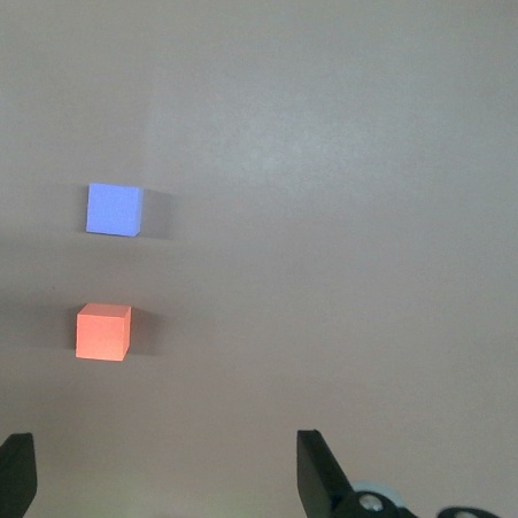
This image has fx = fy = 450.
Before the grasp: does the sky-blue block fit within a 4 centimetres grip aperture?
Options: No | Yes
No
